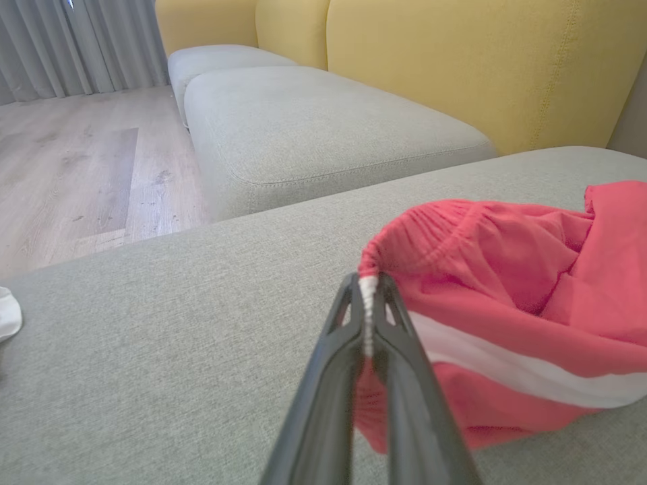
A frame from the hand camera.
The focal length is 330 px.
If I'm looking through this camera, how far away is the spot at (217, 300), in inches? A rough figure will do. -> Somewhere near 9 in.
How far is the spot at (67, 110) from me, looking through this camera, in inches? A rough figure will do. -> About 98 in from the camera.
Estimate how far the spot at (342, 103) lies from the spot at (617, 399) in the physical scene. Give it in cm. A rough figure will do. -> approx 78 cm
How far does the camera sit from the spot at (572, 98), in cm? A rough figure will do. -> Depth: 60 cm.
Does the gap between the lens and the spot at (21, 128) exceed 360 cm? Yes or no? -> No.
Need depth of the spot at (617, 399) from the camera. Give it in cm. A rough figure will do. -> About 13 cm.
